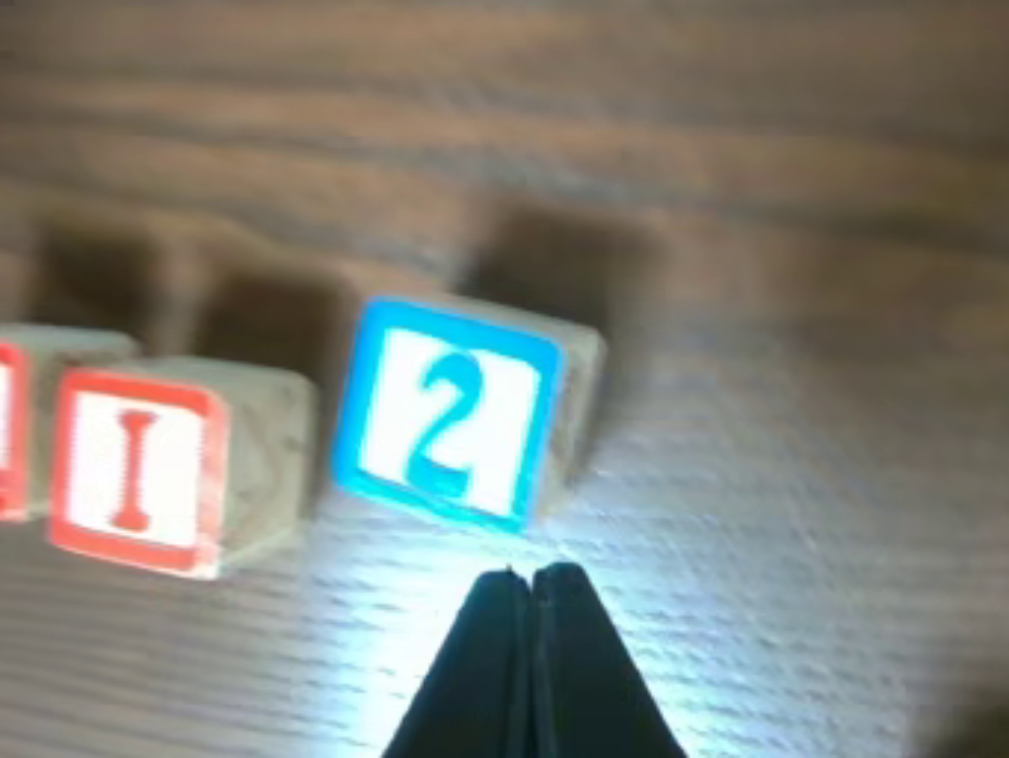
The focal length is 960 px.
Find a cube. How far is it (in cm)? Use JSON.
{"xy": [187, 427], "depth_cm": 15.1}
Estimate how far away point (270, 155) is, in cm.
18.1
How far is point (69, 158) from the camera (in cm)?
19.5
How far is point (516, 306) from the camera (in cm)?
16.7
